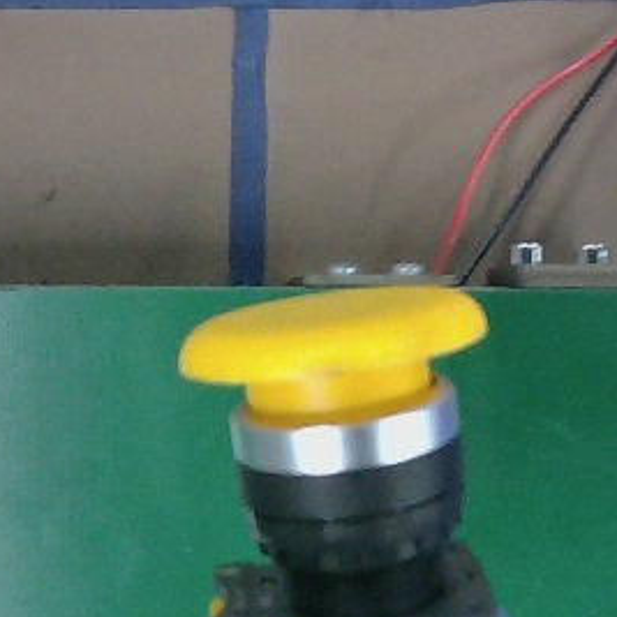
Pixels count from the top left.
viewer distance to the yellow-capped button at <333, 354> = 0.140 meters.
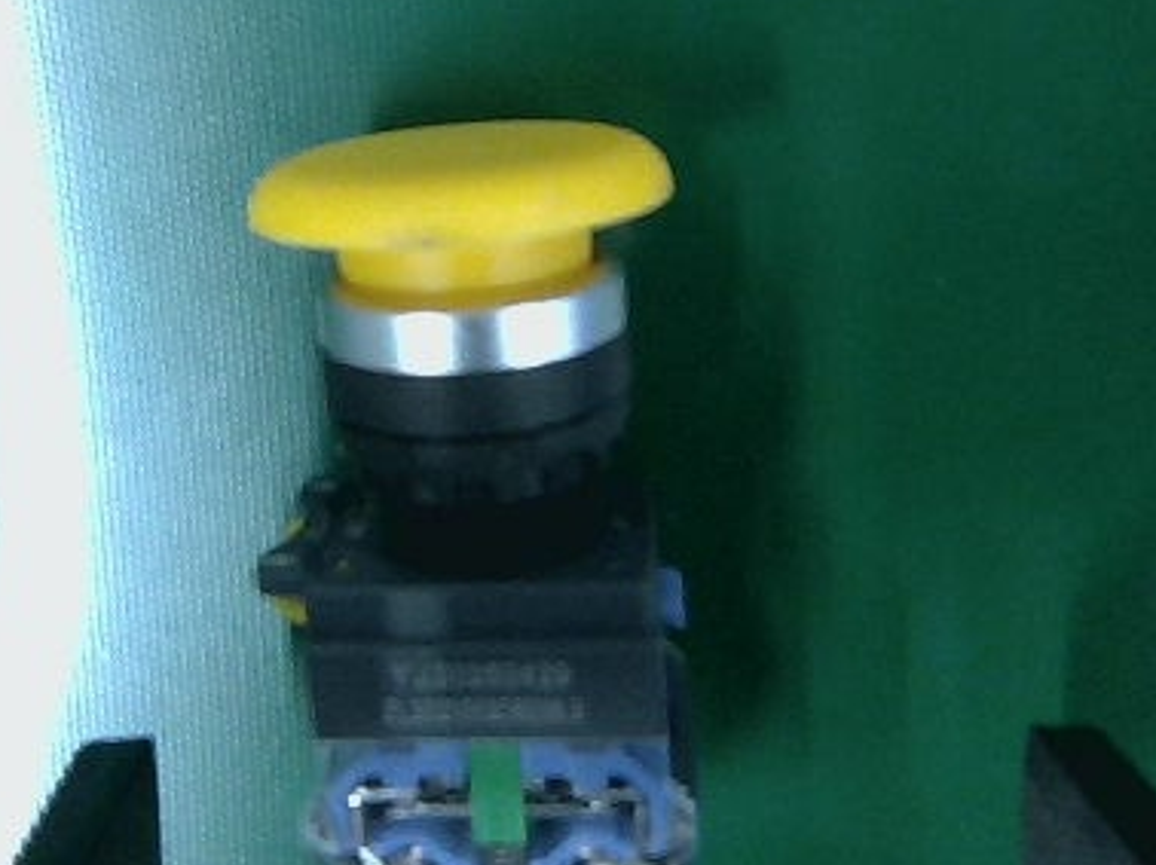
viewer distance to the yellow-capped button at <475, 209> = 0.123 meters.
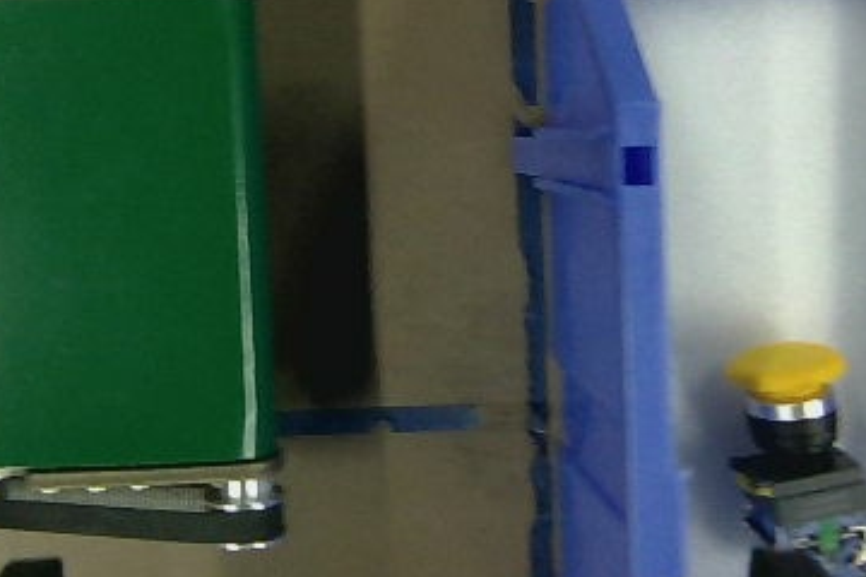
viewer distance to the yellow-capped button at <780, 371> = 0.383 meters.
